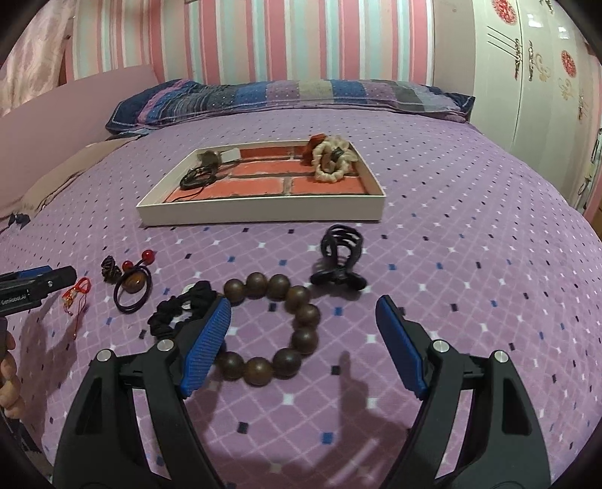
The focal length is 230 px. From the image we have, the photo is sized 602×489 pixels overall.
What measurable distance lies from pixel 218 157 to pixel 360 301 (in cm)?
35.5

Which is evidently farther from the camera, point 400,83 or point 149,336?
point 400,83

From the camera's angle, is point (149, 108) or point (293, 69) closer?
point (149, 108)

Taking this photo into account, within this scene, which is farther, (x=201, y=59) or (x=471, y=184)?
(x=201, y=59)

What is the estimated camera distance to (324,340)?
0.16 m

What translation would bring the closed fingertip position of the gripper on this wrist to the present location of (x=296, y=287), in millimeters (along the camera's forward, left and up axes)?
(51, 4, -1)

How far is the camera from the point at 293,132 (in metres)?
0.60

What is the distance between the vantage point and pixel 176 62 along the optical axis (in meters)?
1.31

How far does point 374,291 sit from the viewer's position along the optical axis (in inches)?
7.59

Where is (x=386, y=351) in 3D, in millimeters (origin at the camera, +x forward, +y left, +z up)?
(148, -62, -82)

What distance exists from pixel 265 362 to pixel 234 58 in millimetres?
1951

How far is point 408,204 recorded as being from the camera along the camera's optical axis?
308 mm

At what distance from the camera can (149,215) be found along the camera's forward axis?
272 mm

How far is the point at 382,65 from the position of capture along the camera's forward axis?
1.28m

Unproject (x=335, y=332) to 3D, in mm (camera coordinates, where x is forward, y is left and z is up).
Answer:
(164, -27, -70)

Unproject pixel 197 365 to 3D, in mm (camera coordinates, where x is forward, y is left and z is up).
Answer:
(70, 38, -47)

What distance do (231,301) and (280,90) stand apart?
1.13 m

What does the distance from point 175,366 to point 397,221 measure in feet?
0.92

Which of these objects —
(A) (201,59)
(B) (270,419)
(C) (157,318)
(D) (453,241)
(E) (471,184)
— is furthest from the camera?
(A) (201,59)

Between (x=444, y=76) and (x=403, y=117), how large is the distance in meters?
0.82

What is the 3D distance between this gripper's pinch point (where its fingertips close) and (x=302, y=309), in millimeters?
38

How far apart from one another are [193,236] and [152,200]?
12.3 centimetres

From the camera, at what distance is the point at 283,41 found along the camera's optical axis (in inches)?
48.77

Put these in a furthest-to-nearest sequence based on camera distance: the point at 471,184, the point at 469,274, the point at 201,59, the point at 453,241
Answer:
the point at 201,59 → the point at 471,184 → the point at 453,241 → the point at 469,274

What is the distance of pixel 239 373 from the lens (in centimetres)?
13.3

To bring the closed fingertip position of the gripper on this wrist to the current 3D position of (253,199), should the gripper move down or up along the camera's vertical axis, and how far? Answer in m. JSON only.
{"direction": "up", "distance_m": 0.082}

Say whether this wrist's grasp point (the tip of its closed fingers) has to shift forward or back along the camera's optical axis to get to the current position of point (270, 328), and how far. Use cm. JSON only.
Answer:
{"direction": "forward", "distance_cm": 4.0}
